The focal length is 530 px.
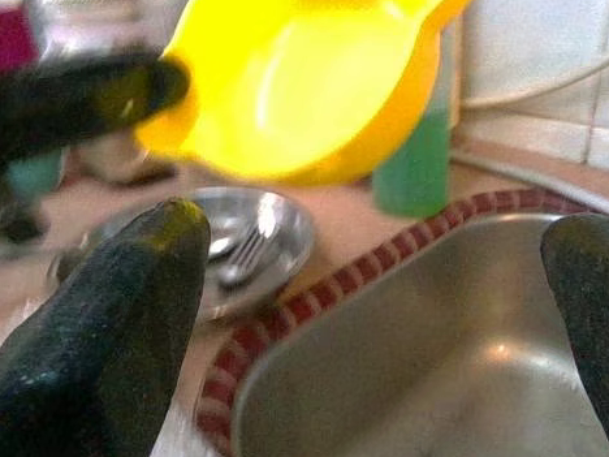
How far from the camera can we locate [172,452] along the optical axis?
0.211 meters

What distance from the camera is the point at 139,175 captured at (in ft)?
1.631

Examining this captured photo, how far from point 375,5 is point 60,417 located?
0.765ft

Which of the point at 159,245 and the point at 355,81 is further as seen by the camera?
the point at 355,81

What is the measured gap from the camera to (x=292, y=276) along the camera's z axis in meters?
0.312

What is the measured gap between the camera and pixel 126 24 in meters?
0.449

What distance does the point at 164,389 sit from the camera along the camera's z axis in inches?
3.12

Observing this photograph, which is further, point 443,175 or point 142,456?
point 443,175

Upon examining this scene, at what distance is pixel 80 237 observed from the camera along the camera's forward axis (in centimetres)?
35.7

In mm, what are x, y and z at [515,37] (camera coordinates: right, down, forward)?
(193, -174, 453)

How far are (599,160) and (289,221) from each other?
287mm

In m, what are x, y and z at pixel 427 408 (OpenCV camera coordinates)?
(0.097, 0.140, 0.412)

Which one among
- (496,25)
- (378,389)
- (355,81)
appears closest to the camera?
(355,81)

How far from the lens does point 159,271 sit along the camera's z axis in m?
0.074

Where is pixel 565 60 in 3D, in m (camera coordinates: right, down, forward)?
(0.226, -0.145, 0.429)

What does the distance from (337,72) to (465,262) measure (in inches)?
8.51

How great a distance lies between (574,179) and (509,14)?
15.9 cm

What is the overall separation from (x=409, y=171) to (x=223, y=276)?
0.502 ft

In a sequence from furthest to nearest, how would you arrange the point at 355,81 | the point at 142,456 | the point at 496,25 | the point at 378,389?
the point at 496,25 → the point at 378,389 → the point at 355,81 → the point at 142,456

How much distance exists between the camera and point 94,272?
0.070 m

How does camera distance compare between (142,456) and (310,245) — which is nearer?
(142,456)

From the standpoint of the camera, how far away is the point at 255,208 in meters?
0.373

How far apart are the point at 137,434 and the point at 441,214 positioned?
1.162 ft
